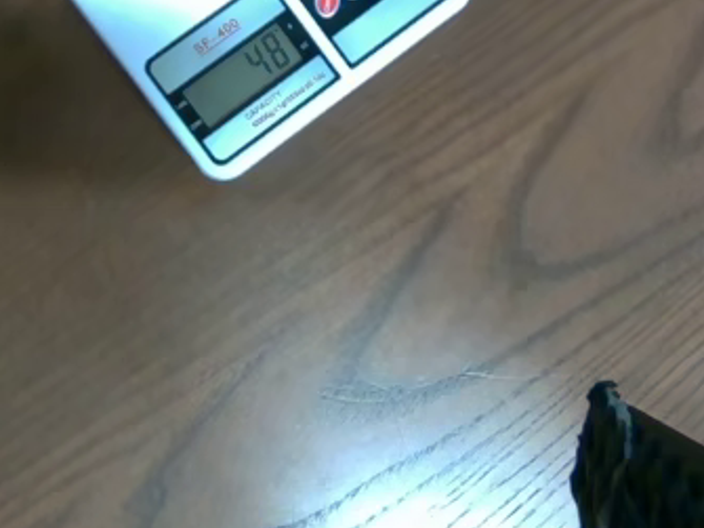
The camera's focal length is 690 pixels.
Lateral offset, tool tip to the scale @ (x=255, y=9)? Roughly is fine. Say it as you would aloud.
four millimetres left
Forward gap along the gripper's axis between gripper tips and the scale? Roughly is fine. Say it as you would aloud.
two hundred thirty-three millimetres
